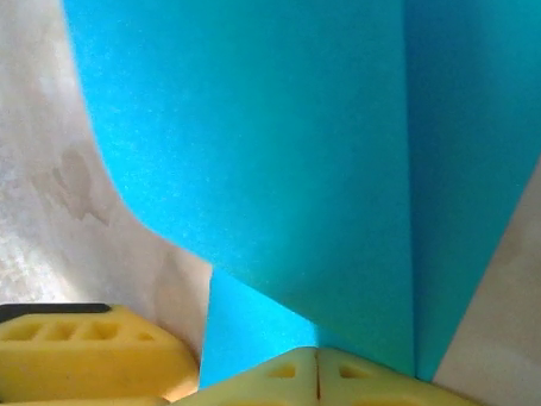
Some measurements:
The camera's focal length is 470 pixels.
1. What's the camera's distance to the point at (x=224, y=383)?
7.7 cm
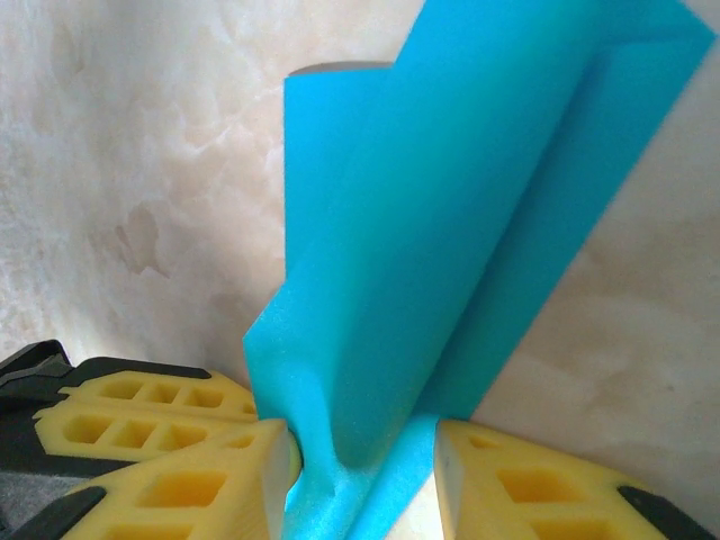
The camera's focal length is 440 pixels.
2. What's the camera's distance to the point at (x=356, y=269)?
8.9 cm
